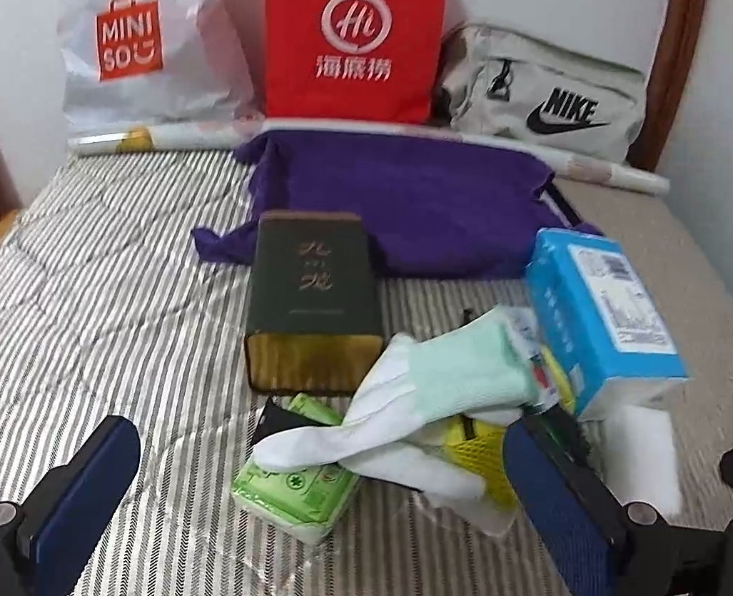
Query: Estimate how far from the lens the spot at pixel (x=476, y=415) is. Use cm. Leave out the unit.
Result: 21.9
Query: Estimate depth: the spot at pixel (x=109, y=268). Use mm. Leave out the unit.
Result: 336
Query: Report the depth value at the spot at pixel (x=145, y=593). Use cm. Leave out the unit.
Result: 17.1
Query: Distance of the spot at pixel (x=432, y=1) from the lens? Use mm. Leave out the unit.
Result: 458
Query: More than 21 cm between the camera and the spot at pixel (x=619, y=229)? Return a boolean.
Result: true
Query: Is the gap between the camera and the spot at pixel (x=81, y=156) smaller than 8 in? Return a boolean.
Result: false
